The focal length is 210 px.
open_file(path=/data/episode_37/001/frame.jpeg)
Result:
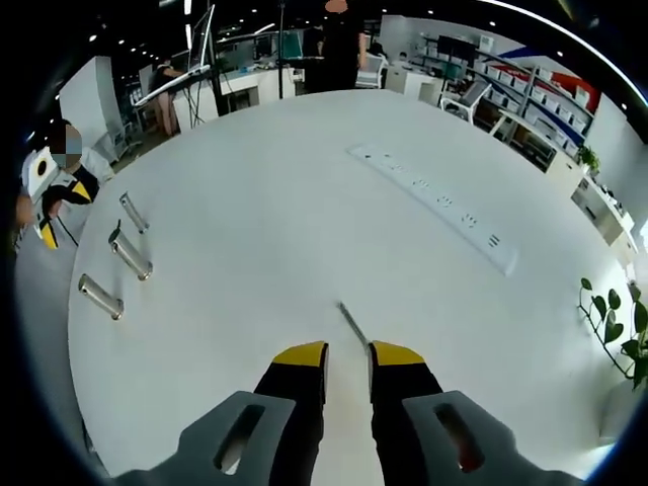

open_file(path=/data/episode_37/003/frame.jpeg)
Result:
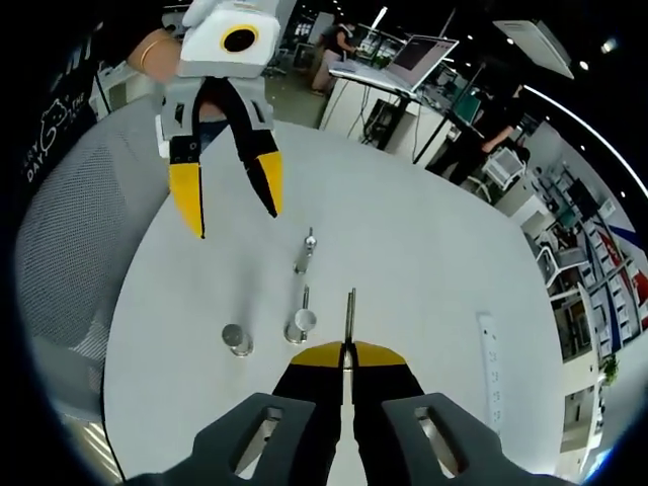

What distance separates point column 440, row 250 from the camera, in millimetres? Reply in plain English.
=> In this image, the depth of point column 440, row 250 is roughly 393 millimeters.
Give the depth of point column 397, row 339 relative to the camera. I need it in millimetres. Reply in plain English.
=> The range from the camera to point column 397, row 339 is 259 millimeters.
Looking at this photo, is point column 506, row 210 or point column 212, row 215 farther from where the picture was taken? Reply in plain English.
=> In this photo, of point column 506, row 210 and point column 212, row 215, the more distant one is point column 506, row 210.
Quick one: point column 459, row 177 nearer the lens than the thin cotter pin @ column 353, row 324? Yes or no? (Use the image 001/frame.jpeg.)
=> no
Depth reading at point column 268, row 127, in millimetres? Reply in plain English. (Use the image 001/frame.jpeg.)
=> The range from the camera to point column 268, row 127 is 396 millimeters.
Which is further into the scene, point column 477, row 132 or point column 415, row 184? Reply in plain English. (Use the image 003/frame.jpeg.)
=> Out of point column 477, row 132 and point column 415, row 184, the one further from the camera is point column 477, row 132.
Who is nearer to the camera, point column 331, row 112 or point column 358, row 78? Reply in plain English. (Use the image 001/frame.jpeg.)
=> From the camera's viewpoint, the closer of point column 331, row 112 and point column 358, row 78 is point column 331, row 112.
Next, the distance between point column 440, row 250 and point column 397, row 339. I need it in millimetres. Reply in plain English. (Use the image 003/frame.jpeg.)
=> The 3D distance between point column 440, row 250 and point column 397, row 339 comes to 217 millimeters.
